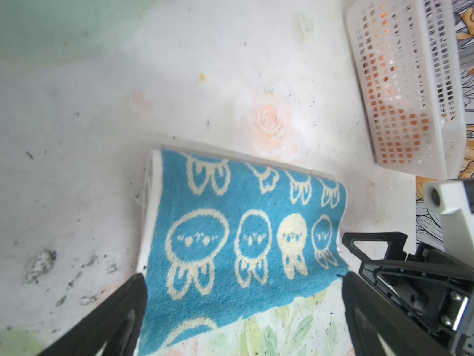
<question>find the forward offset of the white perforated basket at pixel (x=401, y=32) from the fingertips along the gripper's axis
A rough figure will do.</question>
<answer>27 centimeters</answer>
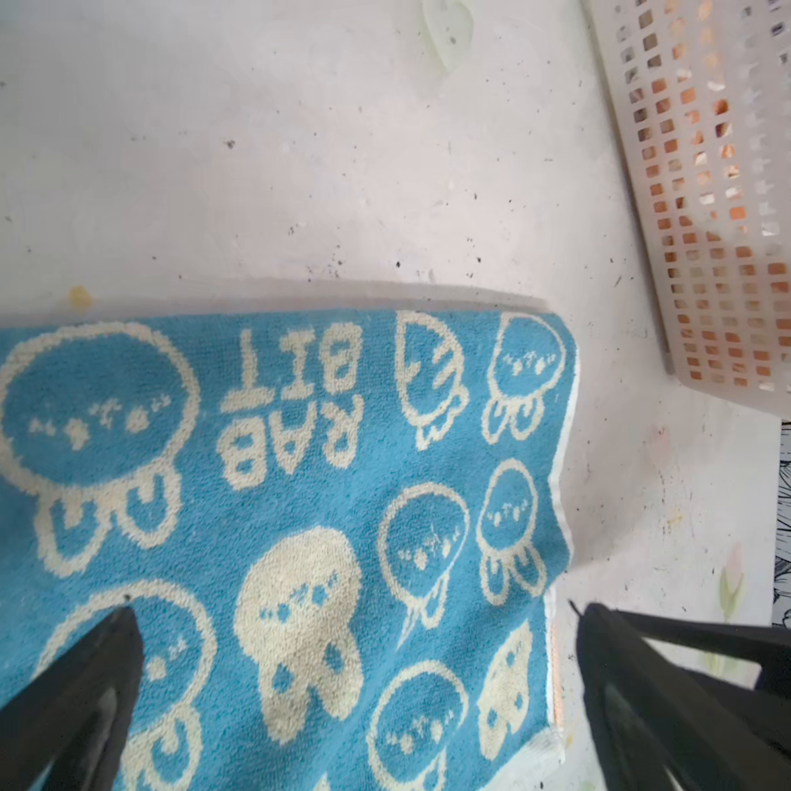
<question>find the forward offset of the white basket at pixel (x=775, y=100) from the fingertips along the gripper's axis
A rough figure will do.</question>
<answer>17 centimeters</answer>
